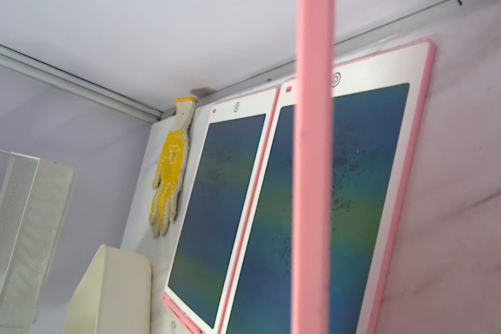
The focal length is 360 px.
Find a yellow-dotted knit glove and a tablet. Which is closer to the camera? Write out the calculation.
Yellow-dotted knit glove: pixel (168, 180), depth: about 64.1 cm
Tablet: pixel (222, 174), depth: about 48.6 cm
Compare the depths: 48.6 < 64.1
Closer to the camera: tablet
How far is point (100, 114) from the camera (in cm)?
83.5
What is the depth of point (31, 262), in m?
0.649
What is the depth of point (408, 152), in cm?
25.4
